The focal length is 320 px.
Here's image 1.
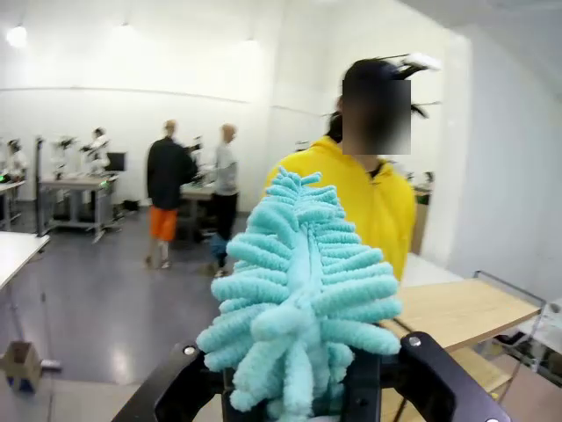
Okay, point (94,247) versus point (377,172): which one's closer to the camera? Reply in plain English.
Point (377,172) is nearer.
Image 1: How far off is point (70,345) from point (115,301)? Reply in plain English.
Looks like 78 centimetres.
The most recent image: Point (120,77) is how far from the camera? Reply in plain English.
That's 521 centimetres.
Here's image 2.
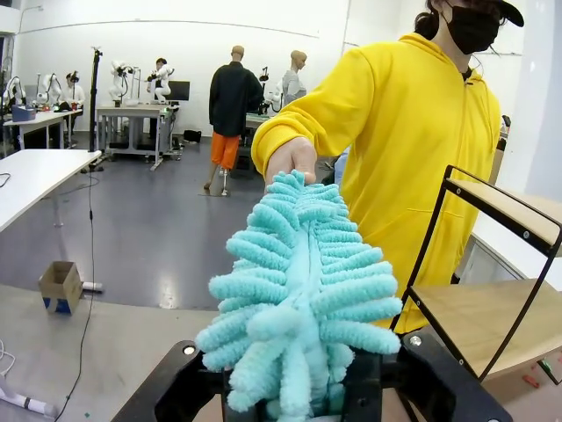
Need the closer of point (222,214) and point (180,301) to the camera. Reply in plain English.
The nearer one is point (180,301).
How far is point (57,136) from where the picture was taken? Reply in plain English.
The camera is 400 centimetres from point (57,136).
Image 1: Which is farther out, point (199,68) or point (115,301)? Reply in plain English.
It would be point (199,68).
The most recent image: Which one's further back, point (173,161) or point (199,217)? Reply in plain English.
My answer is point (173,161).
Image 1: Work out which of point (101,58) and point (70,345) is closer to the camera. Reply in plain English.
Should be point (70,345).
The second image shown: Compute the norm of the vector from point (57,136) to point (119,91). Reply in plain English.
Approximately 124 centimetres.
